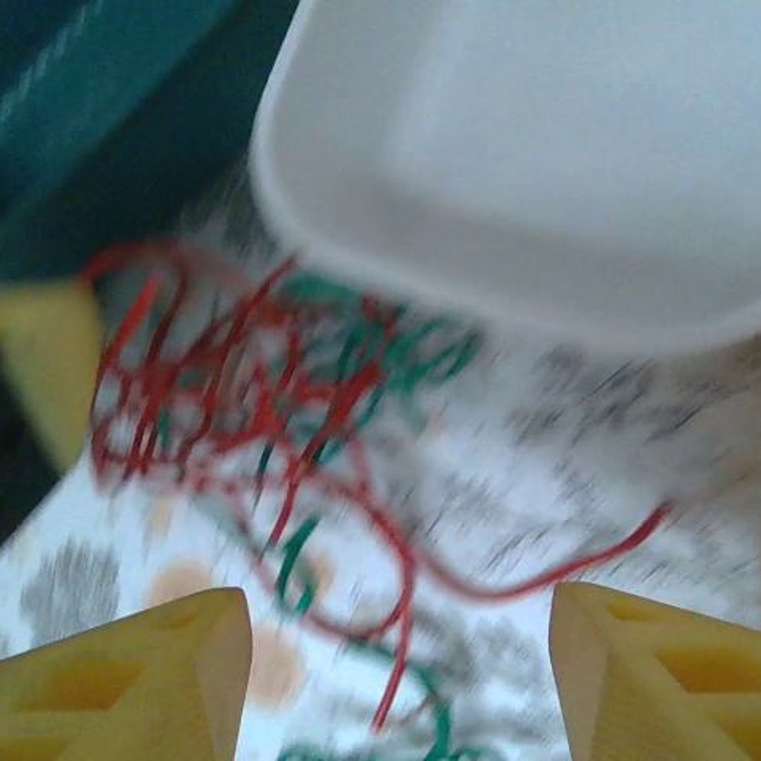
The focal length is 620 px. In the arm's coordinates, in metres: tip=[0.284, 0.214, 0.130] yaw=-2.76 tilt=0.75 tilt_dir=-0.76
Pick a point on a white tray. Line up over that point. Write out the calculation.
White tray: pixel (619, 175)
Spot straight below the gripper: (527, 568)
Offset right in the picture ≈ 0.041 m
Offset up in the picture ≈ 0.128 m
Picture right, in the arm's axes = (cos(yaw), sin(yaw)) = (cos(-2.76), sin(-2.76)) = (-0.928, -0.372)
Picture up, in the arm's axes = (-sin(yaw), cos(yaw)) = (0.372, -0.928)
Move = offset right · picture right + offset up · picture up = 0.041 · (-0.928, -0.372) + 0.128 · (0.372, -0.928) = (0.010, -0.134) m
New position = tip + move = (0.284, 0.214) + (0.010, -0.134) = (0.294, 0.080) m
Length of the move = √(0.010² + (-0.134)²) = 0.134 m
Already lined up (within 0.02 m)? 0.134 ≥ 0.02, so no
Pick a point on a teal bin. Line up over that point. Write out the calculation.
Teal bin: pixel (65, 119)
Spot straight below the gripper: (527, 568)
Offset right in the picture ≈ -0.217 m
Offset up in the picture ≈ 0.217 m
Picture right, in the arm's axes = (cos(yaw), sin(yaw)) = (cos(-2.76), sin(-2.76)) = (-0.928, -0.372)
Picture up, in the arm's axes = (-sin(yaw), cos(yaw)) = (0.372, -0.928)
Move = offset right · picture right + offset up · picture up = -0.217 · (-0.928, -0.372) + 0.217 · (0.372, -0.928) = (0.282, -0.121) m
New position = tip + move = (0.284, 0.214) + (0.282, -0.121) = (0.566, 0.093) m
Length of the move = √(0.282² + (-0.121)²) = 0.307 m
Already lined up (within 0.02 m)? 0.307 ≥ 0.02, so no
